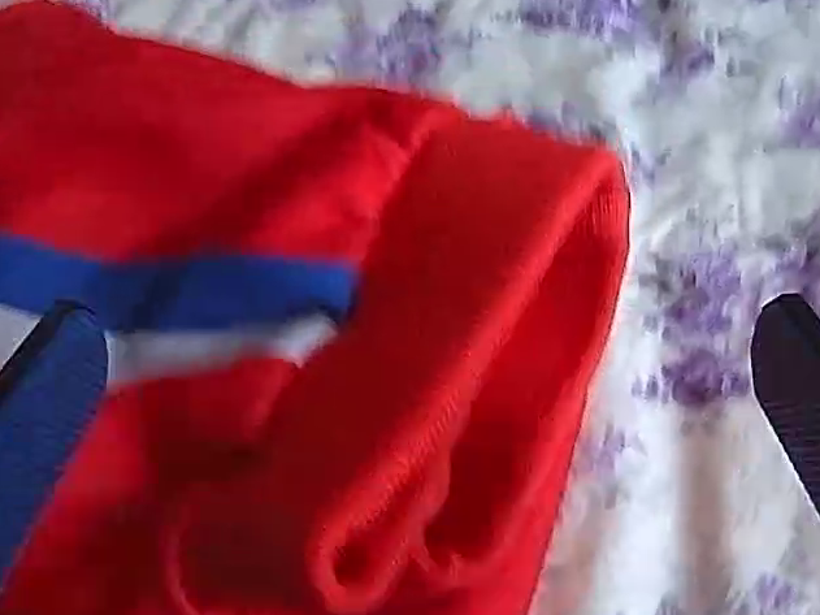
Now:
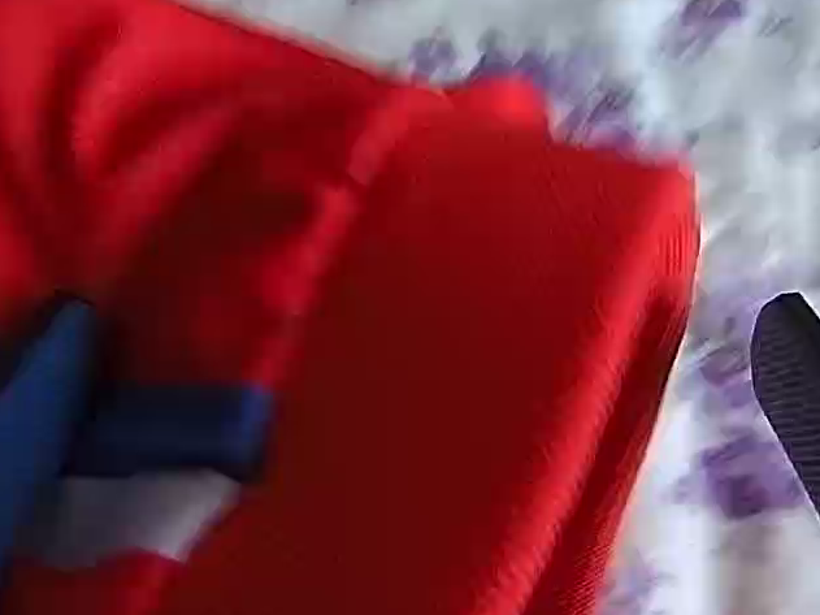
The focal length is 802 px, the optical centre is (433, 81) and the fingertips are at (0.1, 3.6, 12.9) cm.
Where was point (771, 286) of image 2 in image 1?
[728, 256]
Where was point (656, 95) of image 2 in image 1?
[633, 131]
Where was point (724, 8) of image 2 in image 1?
[697, 61]
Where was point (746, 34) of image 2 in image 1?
[714, 78]
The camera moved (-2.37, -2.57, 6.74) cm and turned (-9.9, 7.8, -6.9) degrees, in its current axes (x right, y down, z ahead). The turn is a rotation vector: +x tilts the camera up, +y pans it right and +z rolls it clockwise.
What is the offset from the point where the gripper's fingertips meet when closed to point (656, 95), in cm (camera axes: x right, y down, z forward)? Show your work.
Same point in image 1: (633, 131)
Lens distortion: small
With the camera's turn undone = (633, 131) rotated by (9.9, -7.8, 6.9) degrees = (521, 9)
Shift in x = 521 - 656 = -135 px
Pixels from centre = 521 - 433 = 88 px
Depth = (focal length * move right - pixels from centre * move ahead) / shift = (802 * (-2.37) - 88 * 6.74) / (-135) = (-1900.74 - 593.12) / (-135) = -2493.86 / (-135) = 18.5 cm
Right of the camera ~ 5.3 cm
Down from the camera ~ 0.3 cm
From the fingertips = (right, down, depth) - fingertips = (5.3, 0.3, 18.5) - (0.1, 3.6, 12.9) = (5.2, -3.3, 5.6) cm
Would closing now pinch that exact spot? no
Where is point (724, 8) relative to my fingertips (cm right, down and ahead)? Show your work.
Same point in image 1: (697, 61)
Lens distortion: small
With the camera's turn undone = (697, 61) rotated by (9.9, -7.8, 6.9) degrees = (592, -51)
Shift in x = 592 - 724 = -132 px
Pixels from centre = 592 - 433 = 159 px
Depth = (focal length * move right - pixels from centre * move ahead) / shift = (802 * (-2.37) - 159 * 6.74) / (-132) = (-1900.74 - 1071.66) / (-132) = -2972.4 / (-132) = 22.5 cm
Right of the camera ~ 8.6 cm
Down from the camera ~ -2.1 cm
From the fingertips = (right, down, depth) - fingertips = (8.6, -2.1, 22.5) - (0.1, 3.6, 12.9) = (8.5, -5.7, 9.6) cm
Would closing now pinch that exact spot? no
